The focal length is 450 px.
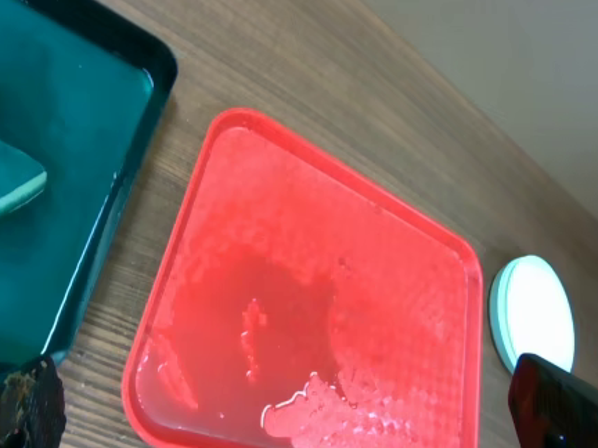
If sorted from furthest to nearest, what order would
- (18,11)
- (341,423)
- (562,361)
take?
(562,361)
(341,423)
(18,11)

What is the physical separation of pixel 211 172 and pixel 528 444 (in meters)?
0.348

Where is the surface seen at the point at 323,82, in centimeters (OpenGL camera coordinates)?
(2.8, 16.4, -51.9)

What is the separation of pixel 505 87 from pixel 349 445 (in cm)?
53.9

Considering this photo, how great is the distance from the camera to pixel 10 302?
0.946 ft

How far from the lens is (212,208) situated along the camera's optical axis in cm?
39.4

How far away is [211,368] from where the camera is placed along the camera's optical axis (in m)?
0.360

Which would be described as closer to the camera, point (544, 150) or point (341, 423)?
point (341, 423)

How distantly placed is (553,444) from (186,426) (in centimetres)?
31.0

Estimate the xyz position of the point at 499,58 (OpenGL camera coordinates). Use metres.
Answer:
(0.276, 0.229, -0.623)

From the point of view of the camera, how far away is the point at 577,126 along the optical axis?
2.274ft

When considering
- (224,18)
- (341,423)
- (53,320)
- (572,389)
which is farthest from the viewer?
(224,18)

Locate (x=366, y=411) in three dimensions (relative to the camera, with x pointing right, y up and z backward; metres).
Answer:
(0.065, -0.184, -0.443)

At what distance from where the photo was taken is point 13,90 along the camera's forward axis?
318 mm

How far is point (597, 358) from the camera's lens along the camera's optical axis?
75.6 cm

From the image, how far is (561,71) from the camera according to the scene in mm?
616

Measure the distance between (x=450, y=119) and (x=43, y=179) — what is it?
1.801 ft

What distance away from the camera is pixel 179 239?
1.210 ft

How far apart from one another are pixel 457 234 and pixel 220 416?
1.294 ft

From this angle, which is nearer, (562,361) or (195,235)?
(195,235)

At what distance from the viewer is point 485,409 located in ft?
1.818

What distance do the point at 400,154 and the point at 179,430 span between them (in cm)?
40.4

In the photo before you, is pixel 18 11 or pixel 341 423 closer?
pixel 18 11
